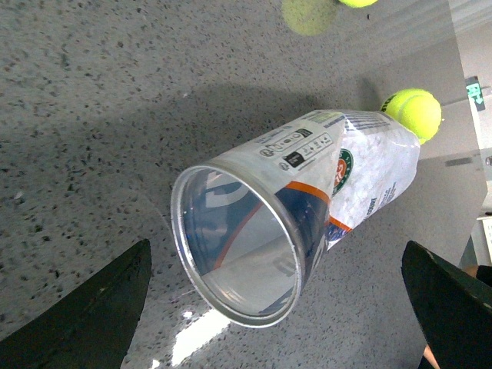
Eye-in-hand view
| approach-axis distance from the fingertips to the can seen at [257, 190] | 1.9cm |
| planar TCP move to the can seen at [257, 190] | 0.5cm to the left and 1.3cm up |
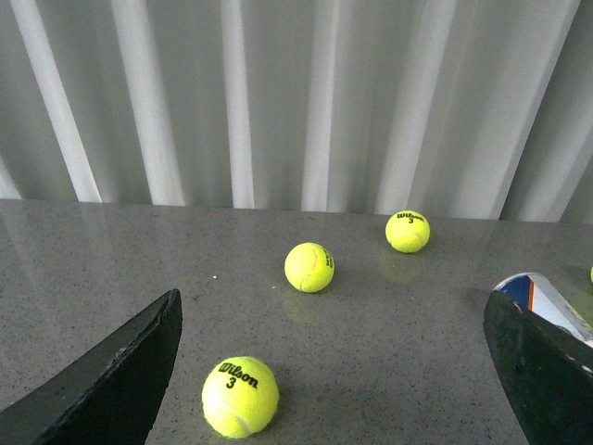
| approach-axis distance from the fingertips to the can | 23.9cm |
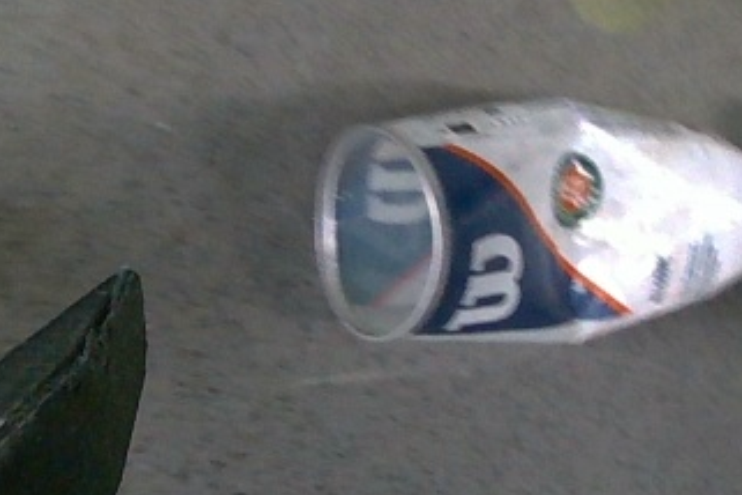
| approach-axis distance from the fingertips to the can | 20.2cm |
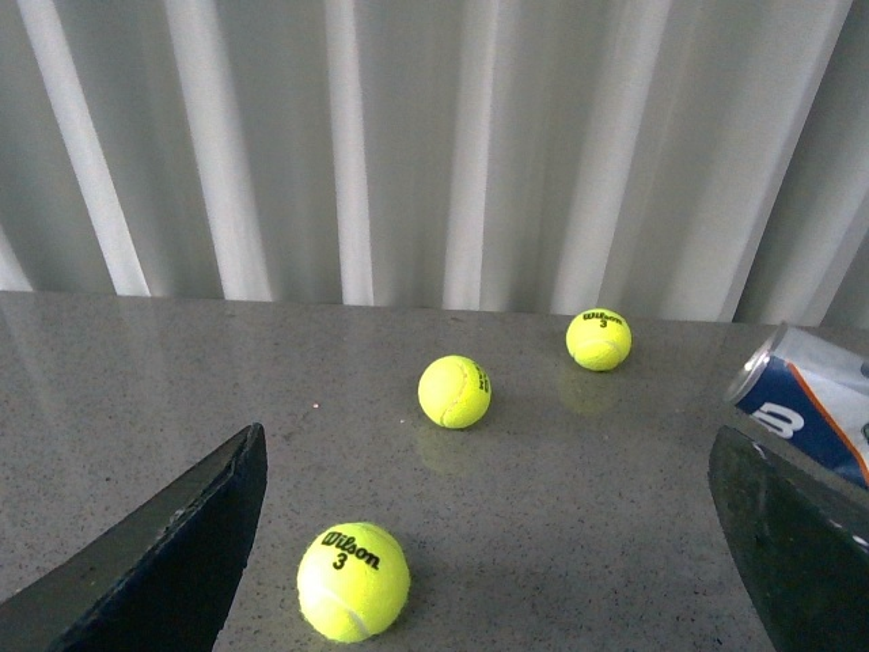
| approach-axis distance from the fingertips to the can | 18.4cm |
